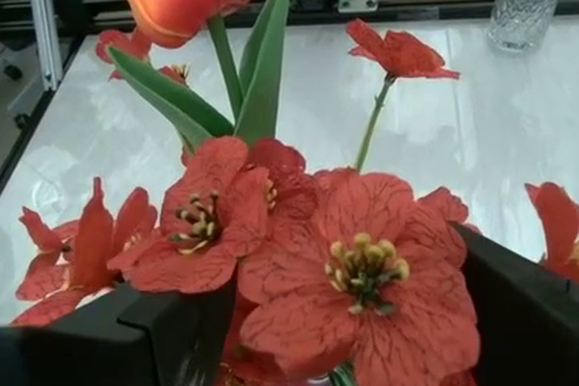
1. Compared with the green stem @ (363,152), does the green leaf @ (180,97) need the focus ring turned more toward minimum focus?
yes
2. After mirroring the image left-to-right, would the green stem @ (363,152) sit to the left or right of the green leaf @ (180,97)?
left
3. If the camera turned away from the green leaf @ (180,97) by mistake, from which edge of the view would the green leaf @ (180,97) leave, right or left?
left
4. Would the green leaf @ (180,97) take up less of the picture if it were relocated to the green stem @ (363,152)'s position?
yes
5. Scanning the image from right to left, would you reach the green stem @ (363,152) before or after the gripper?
before
